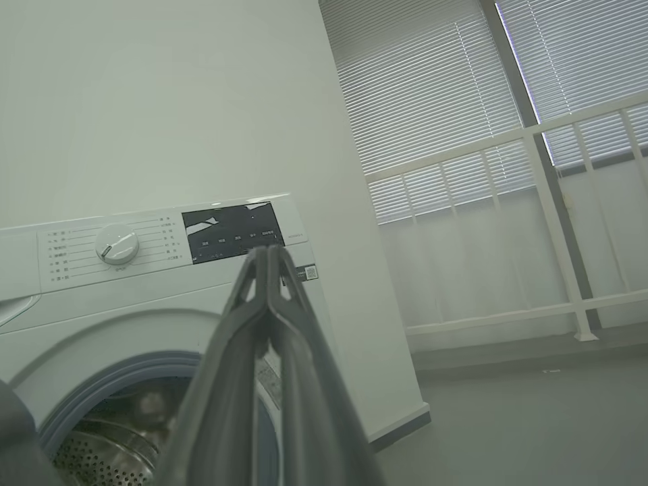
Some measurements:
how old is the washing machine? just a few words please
can't tell from the photo

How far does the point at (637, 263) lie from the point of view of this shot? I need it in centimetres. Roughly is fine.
The depth is 142 centimetres.

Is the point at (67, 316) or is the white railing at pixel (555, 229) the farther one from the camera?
The white railing at pixel (555, 229), it's more distant.

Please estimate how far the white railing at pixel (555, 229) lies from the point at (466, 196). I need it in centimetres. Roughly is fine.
Around 37 centimetres, point to point.

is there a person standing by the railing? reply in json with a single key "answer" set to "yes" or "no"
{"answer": "no"}

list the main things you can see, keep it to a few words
washing machine, gripper, railing, window blinds, wall, floor

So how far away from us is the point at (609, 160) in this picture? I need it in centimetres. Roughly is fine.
Maybe 143 centimetres.

